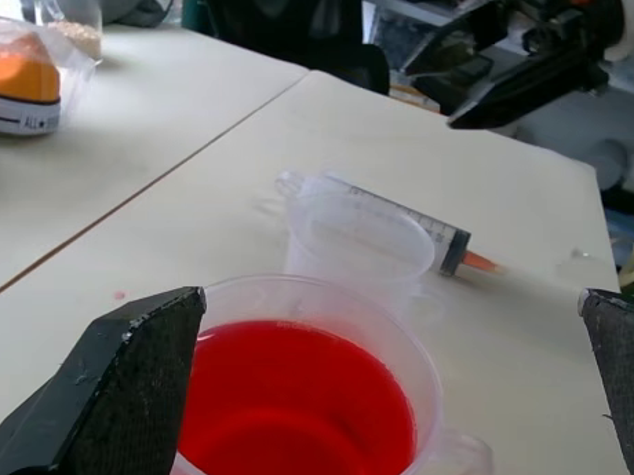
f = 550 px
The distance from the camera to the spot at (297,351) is 21 cm.
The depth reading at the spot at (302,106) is 63 cm.
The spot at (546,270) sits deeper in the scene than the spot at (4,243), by 10 cm.
